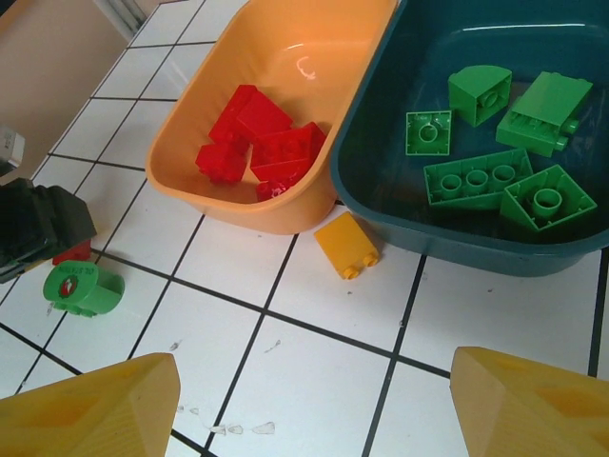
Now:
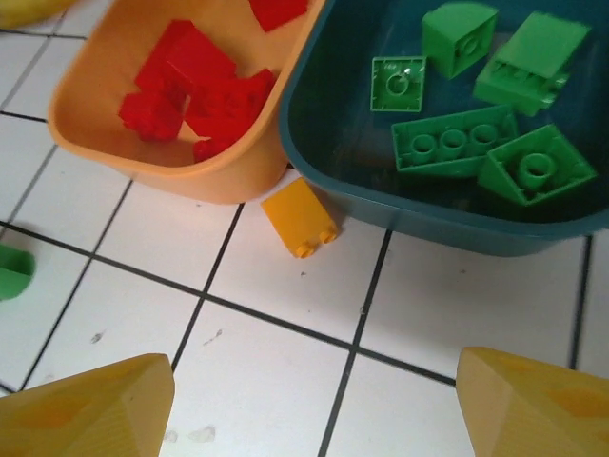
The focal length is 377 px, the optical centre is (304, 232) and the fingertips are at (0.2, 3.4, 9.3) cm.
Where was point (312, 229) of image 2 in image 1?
[357, 255]
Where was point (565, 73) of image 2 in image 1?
[575, 120]
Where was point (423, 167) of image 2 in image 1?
[451, 201]
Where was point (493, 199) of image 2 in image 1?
[512, 227]
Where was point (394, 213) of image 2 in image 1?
[426, 240]
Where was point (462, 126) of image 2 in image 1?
[486, 166]
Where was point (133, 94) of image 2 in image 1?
[208, 145]
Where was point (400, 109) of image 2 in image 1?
[431, 153]
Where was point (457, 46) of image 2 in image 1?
[478, 100]
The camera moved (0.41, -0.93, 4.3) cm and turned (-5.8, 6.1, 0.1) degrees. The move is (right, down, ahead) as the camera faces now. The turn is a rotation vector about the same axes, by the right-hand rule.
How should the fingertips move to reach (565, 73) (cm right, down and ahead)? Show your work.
Match in image 1: (575, 120)
Lens distortion: small
Without the rotation = (575, 120) rotated by (5.8, -6.1, -0.1) degrees = (526, 86)
Parallax in x = 526 − 565 = -39 px
Pixels from centre = 526 − 304 = 222 px
Depth = (focal length × move right − pixels from centre × move ahead) ÷ parallax = (377 × 0.41 − 222 × 4.3) ÷ (-39) = (154.57 − 954.6) ÷ (-39) = -800.03 ÷ (-39) = 20.5 cm
Right of the camera ≈ 14.4 cm
Down from the camera ≈ -8.7 cm
Offset = (right, down, depth) − fingertips = (14.4, -8.7, 20.5) − (0.2, 3.4, 9.3) = (14.2, -12.1, 11.2) cm
Between the fingers? no
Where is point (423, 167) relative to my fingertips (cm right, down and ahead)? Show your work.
Match in image 1: (451, 201)
Lens distortion: small
Without the rotation = (451, 201) rotated by (5.8, -6.1, -0.1) degrees = (408, 164)
Parallax in x = 408 − 423 = -15 px
Pixels from centre = 408 − 304 = 104 px
Depth = (focal length × move right − pixels from centre × move ahead) ÷ parallax = (377 × 0.41 − 104 × 4.3) ÷ (-15) = (154.57 − 447.2) ÷ (-15) = -292.63 ÷ (-15) = 19.5 cm
Right of the camera = (x − centre x) × depth ÷ focal length = (423 − 304) × 19.5 ÷ 377 = 6.2 cm
Down from the camera = (y − centre y) × depth ÷ focal length = (167 − 232) × 19.5 ÷ 377 = -3.4 cm
Offset = (right, down, depth) − fingertips = (6.2, -3.4, 19.5) − (0.2, 3.4, 9.3) = (6.0, -6.8, 10.2) cm
Between the fingers? no
